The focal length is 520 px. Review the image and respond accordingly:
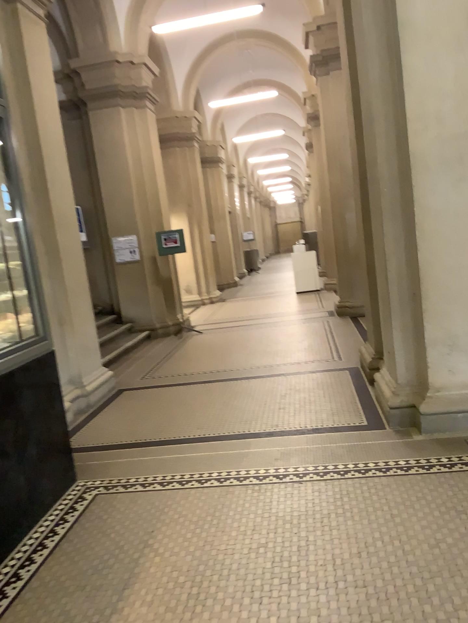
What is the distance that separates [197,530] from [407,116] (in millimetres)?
2867

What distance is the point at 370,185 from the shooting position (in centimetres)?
373

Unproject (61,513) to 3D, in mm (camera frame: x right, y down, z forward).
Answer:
(-1029, 1208, 3064)

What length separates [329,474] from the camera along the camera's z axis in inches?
124

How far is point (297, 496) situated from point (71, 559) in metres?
1.24

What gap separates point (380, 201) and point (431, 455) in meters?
1.74

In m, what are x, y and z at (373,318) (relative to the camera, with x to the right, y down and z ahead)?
(1.12, 0.07, 4.19)

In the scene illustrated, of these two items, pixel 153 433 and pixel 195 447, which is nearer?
pixel 195 447

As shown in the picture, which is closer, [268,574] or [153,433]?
[268,574]

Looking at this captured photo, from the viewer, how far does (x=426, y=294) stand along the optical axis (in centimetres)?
349

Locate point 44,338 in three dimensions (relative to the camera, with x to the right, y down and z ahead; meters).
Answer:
(-1.26, 0.19, 3.42)

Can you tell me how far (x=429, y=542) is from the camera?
2.36 meters

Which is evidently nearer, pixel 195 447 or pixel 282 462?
pixel 282 462

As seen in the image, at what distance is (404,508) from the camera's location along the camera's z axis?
2.66 metres

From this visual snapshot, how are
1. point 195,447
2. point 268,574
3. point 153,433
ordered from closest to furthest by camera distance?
point 268,574 < point 195,447 < point 153,433

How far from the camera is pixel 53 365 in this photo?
3475mm

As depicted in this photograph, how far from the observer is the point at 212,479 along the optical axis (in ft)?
10.8

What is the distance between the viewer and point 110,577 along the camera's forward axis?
243 centimetres

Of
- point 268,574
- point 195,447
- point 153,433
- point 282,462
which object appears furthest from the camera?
point 153,433

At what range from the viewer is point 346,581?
217cm

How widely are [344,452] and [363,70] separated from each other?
104 inches

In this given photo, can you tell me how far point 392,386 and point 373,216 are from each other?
1.26m

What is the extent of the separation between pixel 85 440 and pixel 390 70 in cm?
357
